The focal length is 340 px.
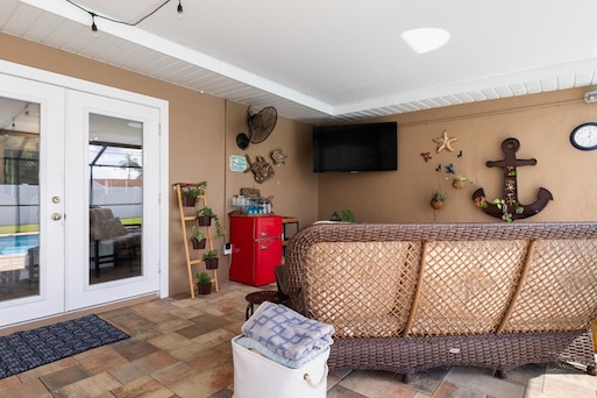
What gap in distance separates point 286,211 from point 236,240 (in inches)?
52.3

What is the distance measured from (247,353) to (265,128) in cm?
329

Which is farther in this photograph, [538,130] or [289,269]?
[538,130]

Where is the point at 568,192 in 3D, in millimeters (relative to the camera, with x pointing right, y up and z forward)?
(3100, 78, 4187)

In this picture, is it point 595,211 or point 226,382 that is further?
point 595,211

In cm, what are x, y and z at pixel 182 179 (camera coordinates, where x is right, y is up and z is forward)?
(-139, 23, 390)

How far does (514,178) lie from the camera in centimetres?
443

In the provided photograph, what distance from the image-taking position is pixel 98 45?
2.81m

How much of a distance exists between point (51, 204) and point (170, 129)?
144cm

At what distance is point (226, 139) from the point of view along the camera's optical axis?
4.43 meters

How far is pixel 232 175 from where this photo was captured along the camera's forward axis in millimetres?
4556

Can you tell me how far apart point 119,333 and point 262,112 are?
9.90ft

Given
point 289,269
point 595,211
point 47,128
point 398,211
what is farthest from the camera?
point 398,211

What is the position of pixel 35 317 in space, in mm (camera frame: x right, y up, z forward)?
(-2275, -1019, 2745)

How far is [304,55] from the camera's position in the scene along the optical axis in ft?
11.1

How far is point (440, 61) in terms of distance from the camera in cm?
360

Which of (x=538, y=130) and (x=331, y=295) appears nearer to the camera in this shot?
(x=331, y=295)

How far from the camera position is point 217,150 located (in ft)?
14.1

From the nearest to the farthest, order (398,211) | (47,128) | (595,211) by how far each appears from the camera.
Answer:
(47,128), (595,211), (398,211)

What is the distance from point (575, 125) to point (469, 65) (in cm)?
152

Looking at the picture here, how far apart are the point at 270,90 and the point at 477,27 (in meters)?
2.18

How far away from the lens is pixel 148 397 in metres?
1.89

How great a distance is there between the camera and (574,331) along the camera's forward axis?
7.53 ft
